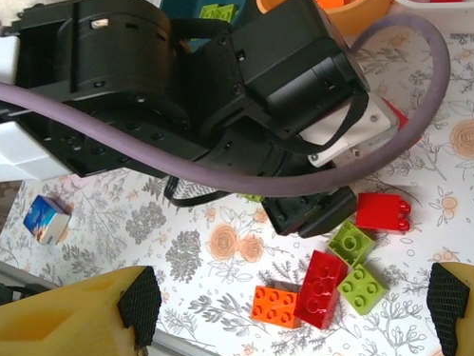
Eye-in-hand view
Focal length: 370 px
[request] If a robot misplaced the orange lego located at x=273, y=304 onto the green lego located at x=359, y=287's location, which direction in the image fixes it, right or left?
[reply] left
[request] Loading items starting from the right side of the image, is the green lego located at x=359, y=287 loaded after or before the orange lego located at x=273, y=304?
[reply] before
